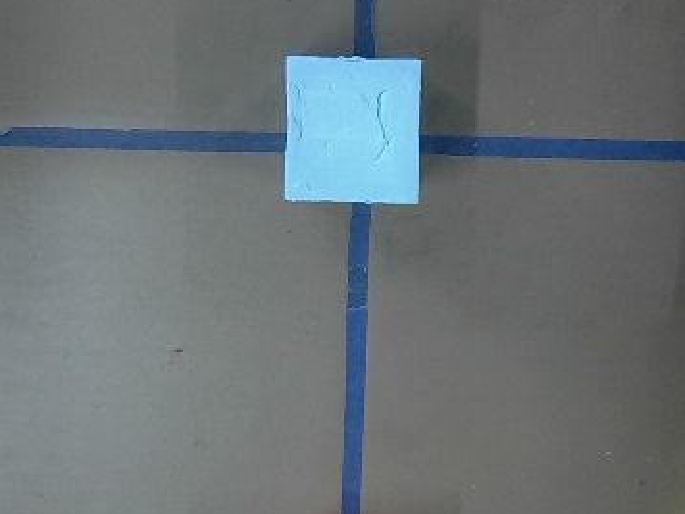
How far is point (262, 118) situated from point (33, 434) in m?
0.209

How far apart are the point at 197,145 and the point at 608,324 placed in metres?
0.230

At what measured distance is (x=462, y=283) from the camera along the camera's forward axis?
0.461 m

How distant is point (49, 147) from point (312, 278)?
0.479 ft

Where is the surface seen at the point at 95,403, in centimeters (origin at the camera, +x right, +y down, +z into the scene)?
(-13.2, 7.8, 47.3)

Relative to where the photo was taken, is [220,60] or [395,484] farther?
[395,484]

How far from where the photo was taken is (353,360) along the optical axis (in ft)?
1.537

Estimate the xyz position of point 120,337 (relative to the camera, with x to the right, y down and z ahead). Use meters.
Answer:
(-0.116, 0.042, 0.466)

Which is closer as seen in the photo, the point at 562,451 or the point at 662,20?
the point at 662,20

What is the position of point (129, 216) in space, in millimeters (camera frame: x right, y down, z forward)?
(-107, -20, 454)

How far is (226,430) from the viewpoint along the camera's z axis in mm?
476

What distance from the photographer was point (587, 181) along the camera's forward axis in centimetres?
45.1

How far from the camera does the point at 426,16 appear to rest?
1.429ft

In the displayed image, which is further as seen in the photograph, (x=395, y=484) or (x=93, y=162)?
(x=395, y=484)

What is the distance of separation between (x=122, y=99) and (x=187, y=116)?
3.3cm

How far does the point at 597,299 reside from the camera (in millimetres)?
462

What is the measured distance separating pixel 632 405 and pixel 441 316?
0.114m

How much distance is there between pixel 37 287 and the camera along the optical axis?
0.461 metres

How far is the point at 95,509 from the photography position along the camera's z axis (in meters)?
0.485

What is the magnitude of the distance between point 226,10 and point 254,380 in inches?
7.33

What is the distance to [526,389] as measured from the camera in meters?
0.471
